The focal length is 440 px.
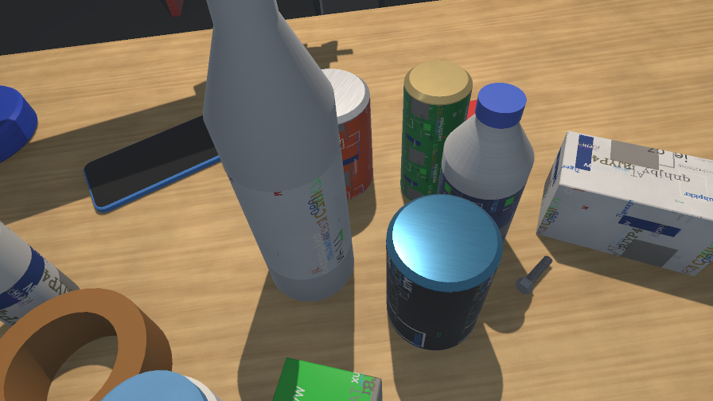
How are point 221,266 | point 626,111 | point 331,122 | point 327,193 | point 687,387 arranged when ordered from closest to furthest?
1. point 331,122
2. point 327,193
3. point 687,387
4. point 221,266
5. point 626,111

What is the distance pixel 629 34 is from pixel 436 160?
406 millimetres

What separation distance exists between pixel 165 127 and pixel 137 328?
0.920ft

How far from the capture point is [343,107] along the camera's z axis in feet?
1.192

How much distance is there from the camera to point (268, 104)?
0.728 feet

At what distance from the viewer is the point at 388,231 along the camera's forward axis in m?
0.290

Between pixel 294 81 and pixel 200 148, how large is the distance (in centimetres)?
30.1

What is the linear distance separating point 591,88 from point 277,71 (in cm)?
44.8

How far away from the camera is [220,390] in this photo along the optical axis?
33.9 centimetres

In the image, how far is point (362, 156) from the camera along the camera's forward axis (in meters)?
0.404

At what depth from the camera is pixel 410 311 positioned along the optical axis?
303 millimetres

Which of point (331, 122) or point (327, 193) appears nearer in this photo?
point (331, 122)

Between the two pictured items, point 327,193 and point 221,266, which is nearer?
point 327,193

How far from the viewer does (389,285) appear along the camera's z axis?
1.026 feet

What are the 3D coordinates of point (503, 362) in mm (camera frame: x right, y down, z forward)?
(112, 124, 339)

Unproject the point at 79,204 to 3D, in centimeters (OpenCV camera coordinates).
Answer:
(-28.7, 0.5, 46.0)

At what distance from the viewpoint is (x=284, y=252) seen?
0.317m

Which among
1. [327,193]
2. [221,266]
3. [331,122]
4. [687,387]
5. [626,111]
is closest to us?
[331,122]

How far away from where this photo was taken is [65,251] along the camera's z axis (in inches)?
16.76

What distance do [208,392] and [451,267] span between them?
0.511 ft

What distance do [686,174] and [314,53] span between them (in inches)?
17.40

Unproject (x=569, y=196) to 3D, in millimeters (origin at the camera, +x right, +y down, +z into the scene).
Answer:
(171, -3, 357)

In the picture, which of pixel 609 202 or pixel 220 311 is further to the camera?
pixel 220 311
